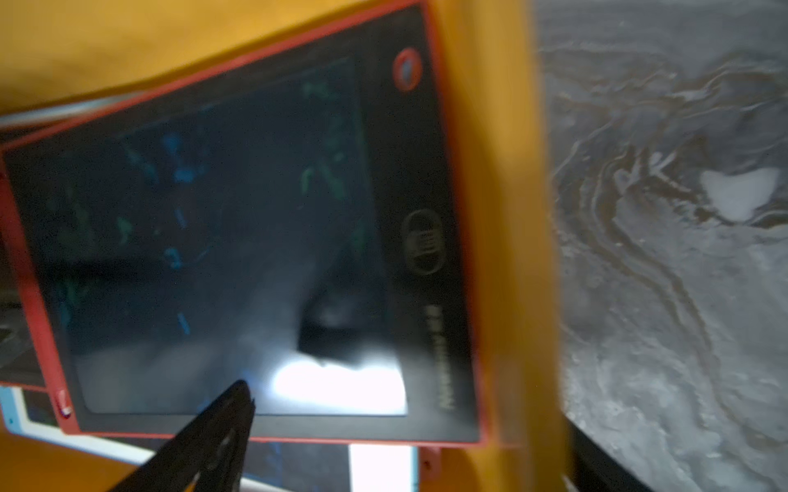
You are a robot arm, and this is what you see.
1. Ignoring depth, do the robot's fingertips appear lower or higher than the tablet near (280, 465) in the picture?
Higher.
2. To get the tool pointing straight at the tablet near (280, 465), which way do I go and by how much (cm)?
Left: 5.0 cm, then down: 6.2 cm.
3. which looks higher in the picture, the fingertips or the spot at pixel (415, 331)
The spot at pixel (415, 331).
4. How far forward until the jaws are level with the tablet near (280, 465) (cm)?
~1.1 cm.
